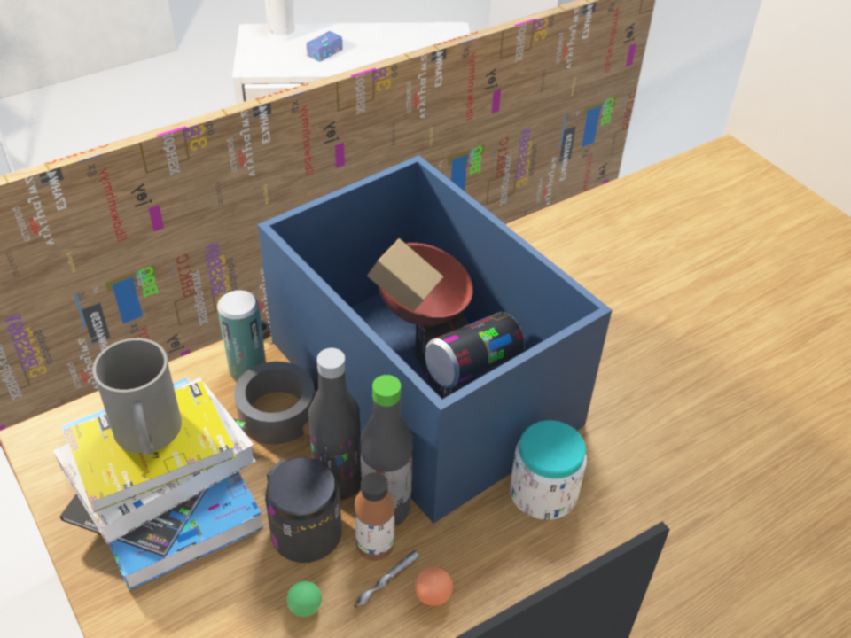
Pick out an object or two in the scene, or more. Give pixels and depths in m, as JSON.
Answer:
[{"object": "bottle", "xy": [374, 518], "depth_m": 1.085}, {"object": "book", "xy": [163, 466], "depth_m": 1.118}]

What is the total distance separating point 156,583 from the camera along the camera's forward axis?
1.120 m

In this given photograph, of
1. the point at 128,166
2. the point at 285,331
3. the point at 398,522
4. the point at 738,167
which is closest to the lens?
the point at 398,522

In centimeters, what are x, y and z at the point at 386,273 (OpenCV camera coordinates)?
(-5.1, -5.9, 124.0)

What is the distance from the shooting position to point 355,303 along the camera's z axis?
4.746 feet

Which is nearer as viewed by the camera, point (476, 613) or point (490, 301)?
point (476, 613)

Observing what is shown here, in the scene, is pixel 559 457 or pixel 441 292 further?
pixel 441 292

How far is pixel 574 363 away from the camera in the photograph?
116.9cm

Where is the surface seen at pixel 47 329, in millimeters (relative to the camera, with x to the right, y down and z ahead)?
(-604, 16, 1541)

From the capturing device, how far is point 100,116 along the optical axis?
10.207 feet

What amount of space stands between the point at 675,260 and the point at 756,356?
0.731 feet

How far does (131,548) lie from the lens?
1.116 m

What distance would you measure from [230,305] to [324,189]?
0.485 meters

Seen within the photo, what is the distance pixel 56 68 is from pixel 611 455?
2633 millimetres

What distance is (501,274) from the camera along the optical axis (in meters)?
1.292

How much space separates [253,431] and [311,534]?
0.209 m

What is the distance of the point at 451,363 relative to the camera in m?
1.206

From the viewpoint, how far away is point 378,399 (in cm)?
103.5
